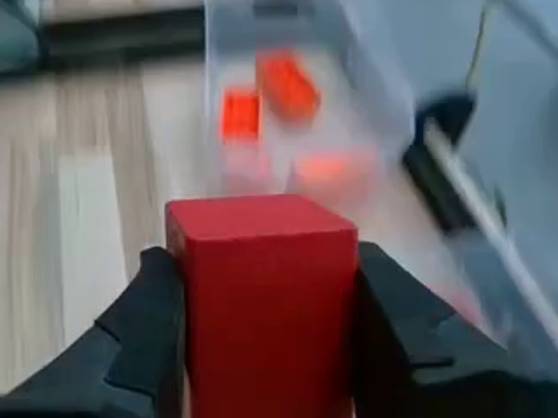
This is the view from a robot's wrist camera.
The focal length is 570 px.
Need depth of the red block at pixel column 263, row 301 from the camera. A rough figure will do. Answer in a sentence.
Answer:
The depth of the red block at pixel column 263, row 301 is 91 mm.
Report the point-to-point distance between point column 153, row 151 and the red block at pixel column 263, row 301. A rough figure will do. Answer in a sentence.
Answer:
The real-world distance between point column 153, row 151 and the red block at pixel column 263, row 301 is approximately 385 mm.
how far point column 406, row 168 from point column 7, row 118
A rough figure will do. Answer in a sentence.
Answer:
distance from point column 406, row 168 to point column 7, row 118 is roughly 340 mm
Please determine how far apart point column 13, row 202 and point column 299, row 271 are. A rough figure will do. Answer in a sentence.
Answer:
The 3D distance between point column 13, row 202 and point column 299, row 271 comes to 379 mm.
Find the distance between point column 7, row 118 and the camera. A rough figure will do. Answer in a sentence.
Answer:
The range from the camera to point column 7, row 118 is 466 mm.
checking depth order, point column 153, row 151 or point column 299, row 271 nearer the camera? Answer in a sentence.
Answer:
When point column 153, row 151 and point column 299, row 271 are compared by distance to the camera, the closer is point column 299, row 271.
